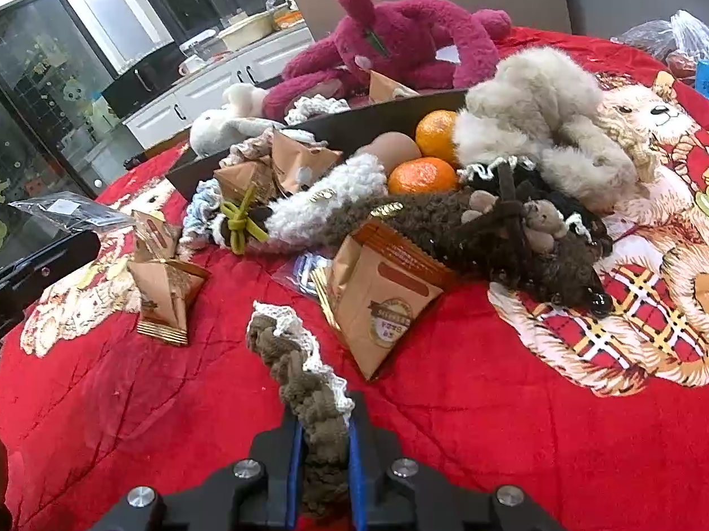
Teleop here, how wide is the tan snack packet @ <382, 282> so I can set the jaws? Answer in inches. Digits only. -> 1.5
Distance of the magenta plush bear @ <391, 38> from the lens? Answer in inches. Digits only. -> 9.0
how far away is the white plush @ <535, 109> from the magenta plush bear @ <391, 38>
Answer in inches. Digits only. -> 7.5
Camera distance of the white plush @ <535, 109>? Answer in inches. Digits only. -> 4.5
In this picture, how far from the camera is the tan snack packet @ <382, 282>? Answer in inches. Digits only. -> 4.8
